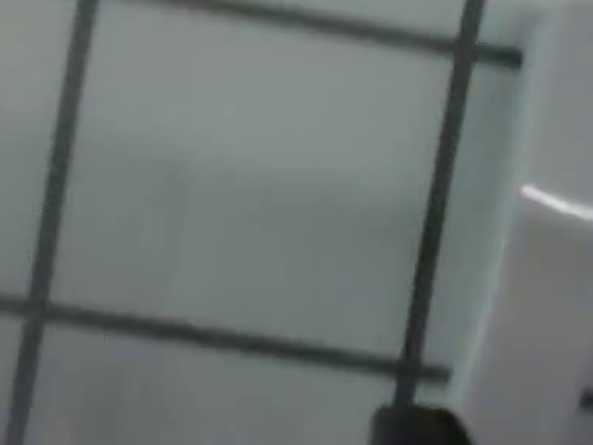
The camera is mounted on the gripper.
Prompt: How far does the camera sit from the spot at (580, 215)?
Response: 17.8 cm

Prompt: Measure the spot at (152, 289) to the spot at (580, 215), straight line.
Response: 5.6 cm

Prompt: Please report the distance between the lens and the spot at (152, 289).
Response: 17.3 cm

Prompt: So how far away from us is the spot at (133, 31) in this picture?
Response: 16.9 cm

